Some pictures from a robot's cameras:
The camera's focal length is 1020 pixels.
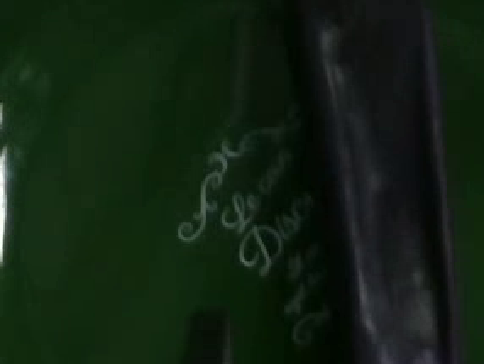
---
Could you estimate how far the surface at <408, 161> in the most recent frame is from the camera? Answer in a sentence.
It's 272 mm away.
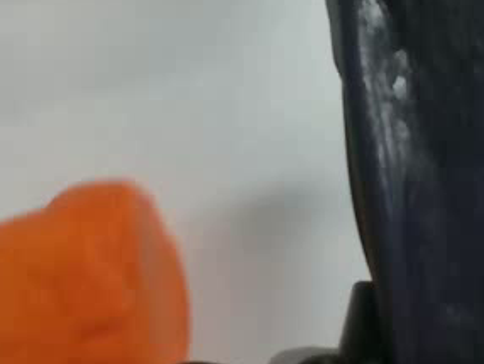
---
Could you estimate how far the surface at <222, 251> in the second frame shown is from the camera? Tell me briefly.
311 mm or so.
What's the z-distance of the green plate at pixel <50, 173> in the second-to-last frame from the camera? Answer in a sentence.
It's about 304 mm away.
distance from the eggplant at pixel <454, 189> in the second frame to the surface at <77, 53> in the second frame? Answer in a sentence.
It comes to 193 mm.
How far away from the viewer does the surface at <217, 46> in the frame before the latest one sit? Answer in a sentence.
The depth is 313 mm.
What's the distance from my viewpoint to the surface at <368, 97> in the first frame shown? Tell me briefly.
Maybe 278 mm.
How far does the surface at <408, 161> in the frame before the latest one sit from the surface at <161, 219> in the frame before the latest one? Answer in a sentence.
My estimate is 76 mm.
